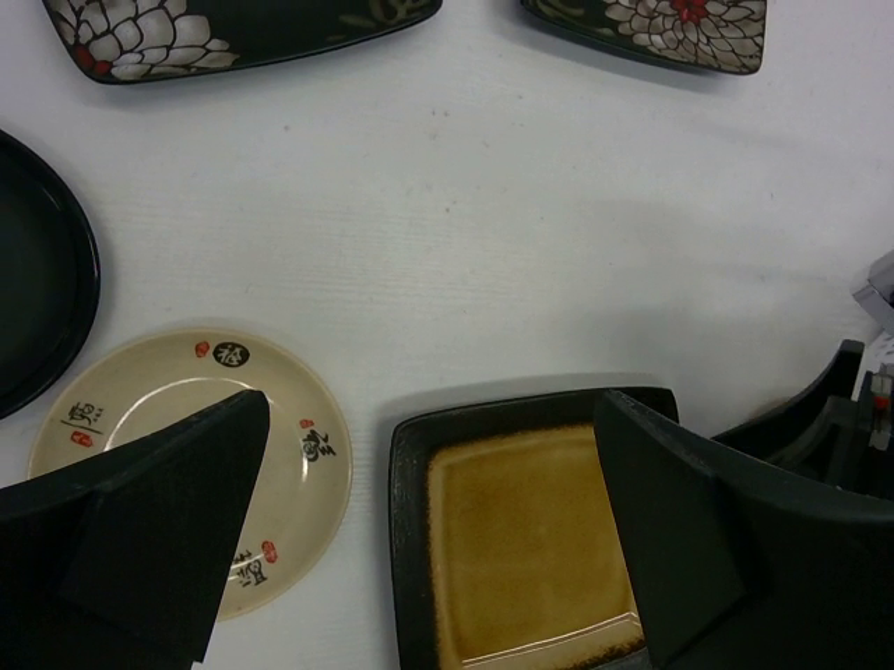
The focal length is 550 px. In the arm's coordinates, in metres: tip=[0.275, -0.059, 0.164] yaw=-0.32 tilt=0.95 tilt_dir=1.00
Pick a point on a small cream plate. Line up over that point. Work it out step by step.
Small cream plate: pixel (161, 398)
Going straight down, the gripper lands at: (344, 377)
Gap right in the image ≈ -0.093 m
Gap up in the image ≈ -0.009 m
Image right, in the arm's axes = (cos(yaw), sin(yaw)) = (cos(-0.32), sin(-0.32)) = (0.949, -0.315)
Image up, in the arm's axes = (-sin(yaw), cos(yaw)) = (0.315, 0.949)
Move = gap right × image right + gap up × image up = -0.093 × (0.949, -0.315) + (-0.009) × (0.315, 0.949) = (-0.091, 0.021) m
New position = tip + move = (0.275, -0.059) + (-0.091, 0.021) = (0.184, -0.038) m
Length of the move = √((-0.091)² + 0.021²) = 0.093 m
Lined up before the move (within 0.02 m)? 0.093 ≥ 0.02, so no
